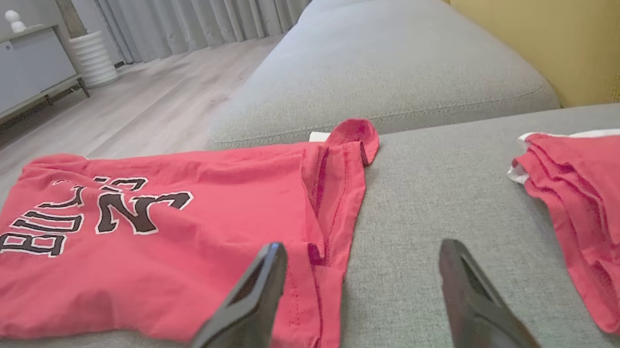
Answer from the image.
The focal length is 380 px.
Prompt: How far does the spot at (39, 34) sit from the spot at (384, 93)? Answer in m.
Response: About 2.743 meters.

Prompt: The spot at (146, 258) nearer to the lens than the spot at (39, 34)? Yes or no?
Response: Yes.

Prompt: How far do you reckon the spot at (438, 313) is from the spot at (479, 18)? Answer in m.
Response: About 1.018 meters.

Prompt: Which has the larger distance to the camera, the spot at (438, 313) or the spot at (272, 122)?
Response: The spot at (272, 122).

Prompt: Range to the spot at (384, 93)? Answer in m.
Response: About 0.574 meters.

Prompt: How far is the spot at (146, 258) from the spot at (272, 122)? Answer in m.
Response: About 0.372 meters.

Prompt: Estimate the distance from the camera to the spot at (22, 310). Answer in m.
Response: About 0.242 meters.

